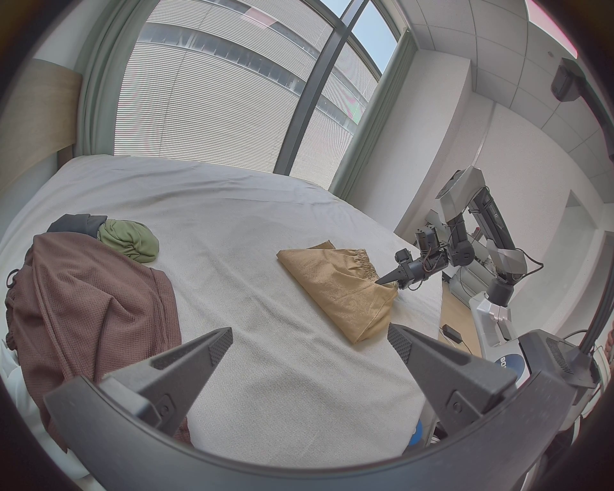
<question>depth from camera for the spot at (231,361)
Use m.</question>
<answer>approx. 0.173 m</answer>
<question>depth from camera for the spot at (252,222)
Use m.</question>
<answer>approx. 0.480 m</answer>
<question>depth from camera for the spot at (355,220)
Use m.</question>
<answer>approx. 0.999 m</answer>
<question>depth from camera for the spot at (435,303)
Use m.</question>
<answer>approx. 0.505 m</answer>
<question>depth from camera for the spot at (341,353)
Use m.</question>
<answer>approx. 0.241 m</answer>
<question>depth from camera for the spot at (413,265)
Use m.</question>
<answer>approx. 0.361 m</answer>
